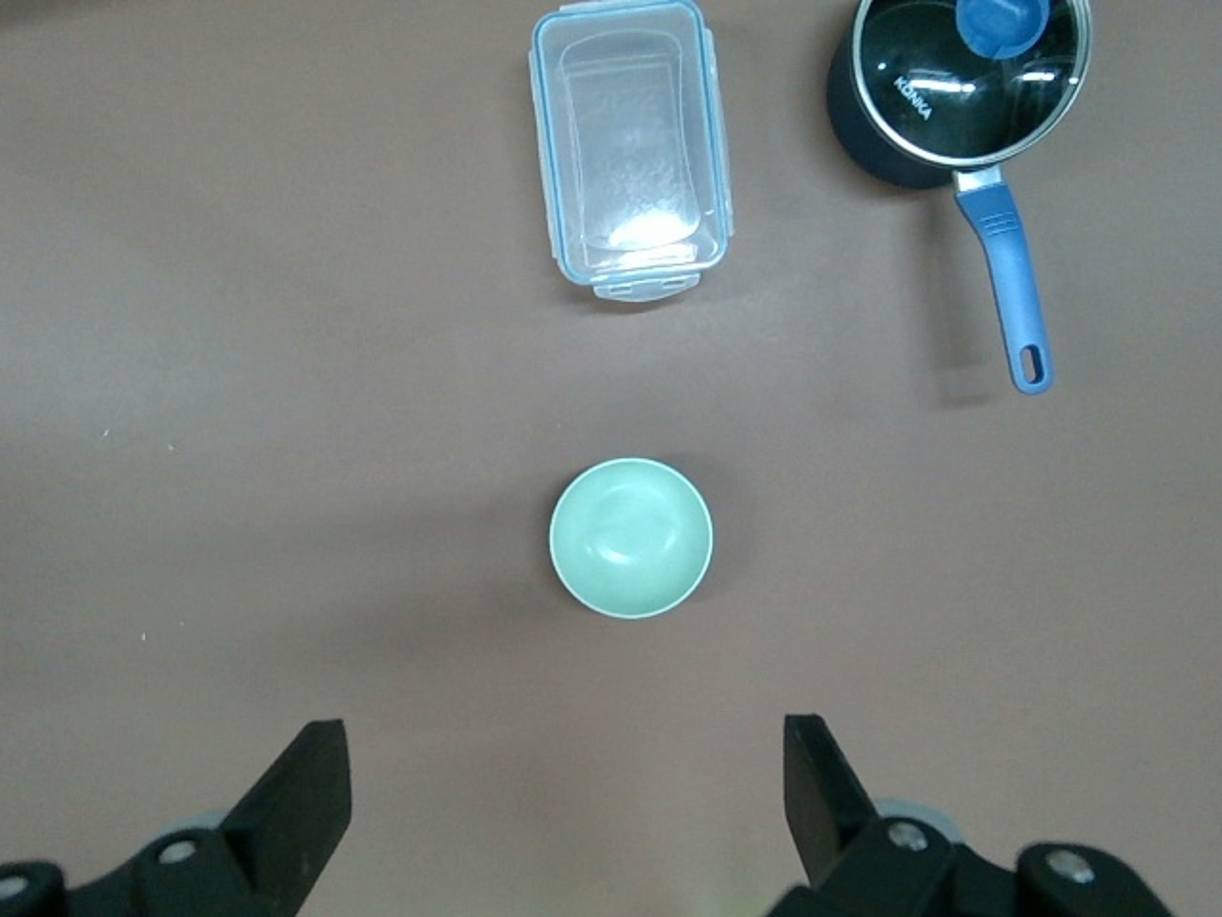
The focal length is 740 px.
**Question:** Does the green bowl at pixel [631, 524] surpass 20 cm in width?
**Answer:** no

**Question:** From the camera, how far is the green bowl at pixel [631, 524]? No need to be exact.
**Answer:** 65 cm

